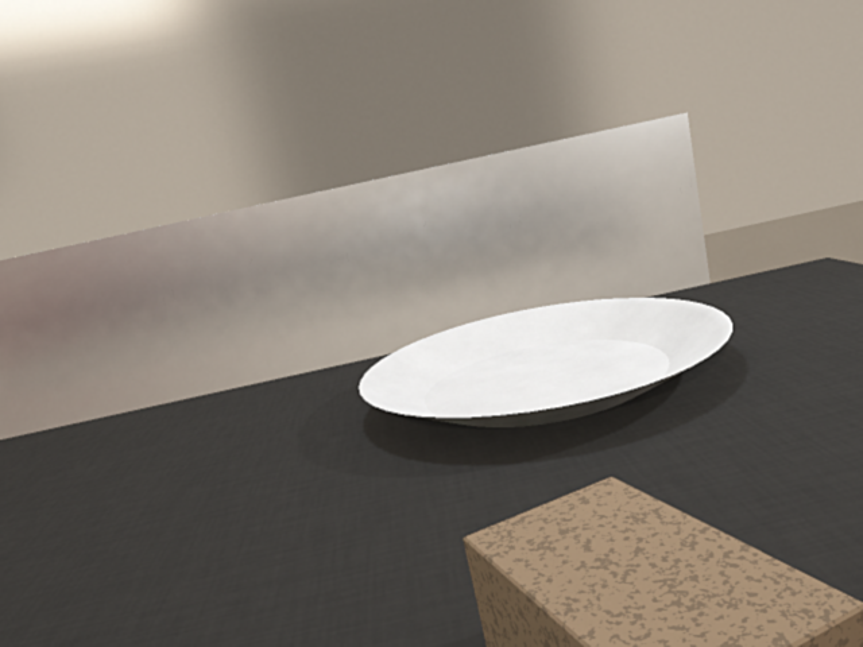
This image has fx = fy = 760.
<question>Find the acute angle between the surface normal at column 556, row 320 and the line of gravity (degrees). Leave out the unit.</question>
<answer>29</answer>
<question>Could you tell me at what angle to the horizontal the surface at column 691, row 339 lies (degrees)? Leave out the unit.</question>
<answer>29</answer>
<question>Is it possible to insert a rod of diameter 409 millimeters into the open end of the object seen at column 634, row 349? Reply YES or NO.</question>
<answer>NO</answer>
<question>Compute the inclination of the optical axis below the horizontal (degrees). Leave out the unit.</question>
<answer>12</answer>
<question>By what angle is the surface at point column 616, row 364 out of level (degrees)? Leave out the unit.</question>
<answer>0</answer>
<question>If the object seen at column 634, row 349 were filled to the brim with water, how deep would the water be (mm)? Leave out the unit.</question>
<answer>22</answer>
